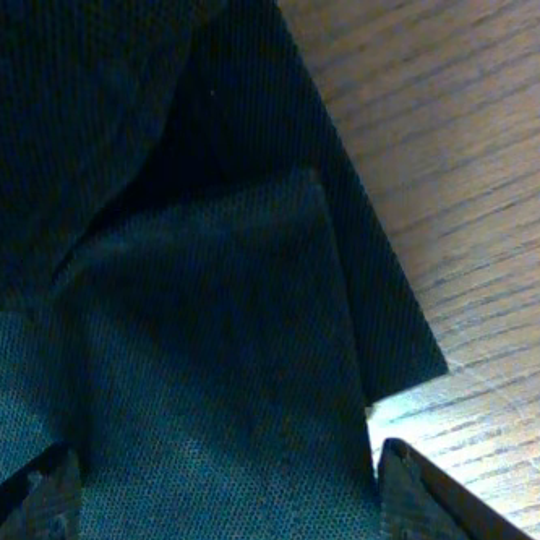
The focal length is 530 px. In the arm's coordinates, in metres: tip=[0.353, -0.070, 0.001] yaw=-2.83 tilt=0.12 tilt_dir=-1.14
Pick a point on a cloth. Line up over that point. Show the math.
Cloth: at (52, 245)
Where the gripper would land: (224, 473)
Gap right in the picture ~ -0.028 m
Gap up in the picture ~ 0.043 m
Picture right, in the arm's axes = (cos(yaw), sin(yaw)) = (cos(-2.83), sin(-2.83)) = (-0.952, -0.307)
Picture up, in the arm's axes = (-sin(yaw), cos(yaw)) = (0.307, -0.952)
Move = gap right * picture right + gap up * picture up = -0.028 * (-0.952, -0.307) + 0.043 * (0.307, -0.952) = (0.040, -0.032) m
New position = tip + move = (0.353, -0.070) + (0.040, -0.032) = (0.393, -0.102) m
Length of the move = sqrt(0.040**2 + (-0.032)**2) = 0.051 m
Lined up to begin with (within 0.02 m)? 0.051 >= 0.02, so no
